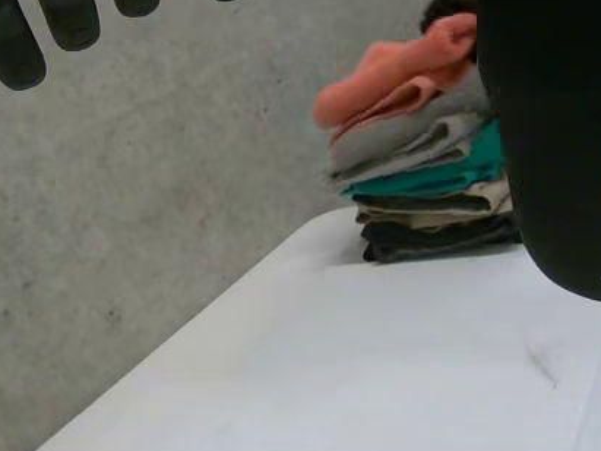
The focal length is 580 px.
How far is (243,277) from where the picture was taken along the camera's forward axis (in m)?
0.90

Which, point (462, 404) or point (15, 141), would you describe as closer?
point (462, 404)

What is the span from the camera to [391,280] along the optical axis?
0.66 metres

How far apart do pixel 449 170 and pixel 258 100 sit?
474mm

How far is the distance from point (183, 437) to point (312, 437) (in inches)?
5.61

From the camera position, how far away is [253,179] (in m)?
0.96

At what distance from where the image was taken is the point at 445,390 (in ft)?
1.46

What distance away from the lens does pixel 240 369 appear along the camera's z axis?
60.8 centimetres

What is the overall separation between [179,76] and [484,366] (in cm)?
62.3

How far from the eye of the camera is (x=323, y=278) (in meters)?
0.75

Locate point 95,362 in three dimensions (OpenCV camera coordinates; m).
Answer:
(-0.258, 0.173, 0.707)

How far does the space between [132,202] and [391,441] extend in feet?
1.64

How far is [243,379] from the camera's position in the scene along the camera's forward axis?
23.01 inches

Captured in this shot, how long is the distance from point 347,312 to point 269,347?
0.09 metres

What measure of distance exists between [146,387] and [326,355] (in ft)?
0.79

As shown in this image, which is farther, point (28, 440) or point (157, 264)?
point (157, 264)

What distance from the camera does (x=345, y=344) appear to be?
22.32 inches

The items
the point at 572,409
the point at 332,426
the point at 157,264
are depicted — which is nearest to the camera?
the point at 572,409

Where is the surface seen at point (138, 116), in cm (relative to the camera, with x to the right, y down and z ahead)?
(-23.3, -15.6, 80.0)

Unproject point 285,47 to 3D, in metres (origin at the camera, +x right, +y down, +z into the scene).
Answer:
(-0.028, -0.331, 1.062)

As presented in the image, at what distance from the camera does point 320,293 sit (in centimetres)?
70.6

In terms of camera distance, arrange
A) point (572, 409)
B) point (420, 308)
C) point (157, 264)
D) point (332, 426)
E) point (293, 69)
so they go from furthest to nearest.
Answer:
point (293, 69) > point (157, 264) > point (420, 308) > point (332, 426) > point (572, 409)
